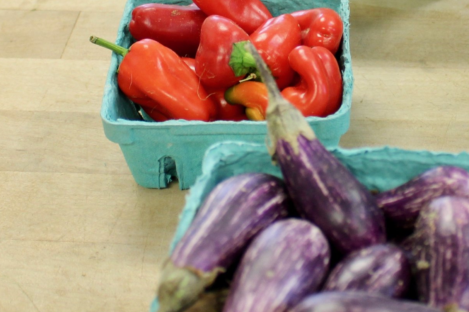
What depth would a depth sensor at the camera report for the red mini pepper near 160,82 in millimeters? 631 mm
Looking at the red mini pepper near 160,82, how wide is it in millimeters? 28 mm
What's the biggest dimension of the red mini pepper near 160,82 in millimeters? 65 mm
